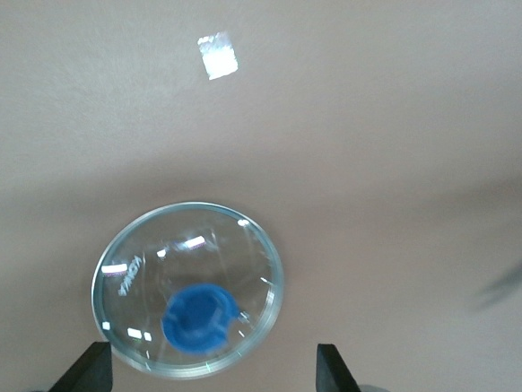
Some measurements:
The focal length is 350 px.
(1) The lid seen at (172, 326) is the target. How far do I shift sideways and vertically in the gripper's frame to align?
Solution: The gripper should go 4.0 cm to the left and 3.0 cm down.
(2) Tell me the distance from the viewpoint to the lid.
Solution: Around 26.8 cm.
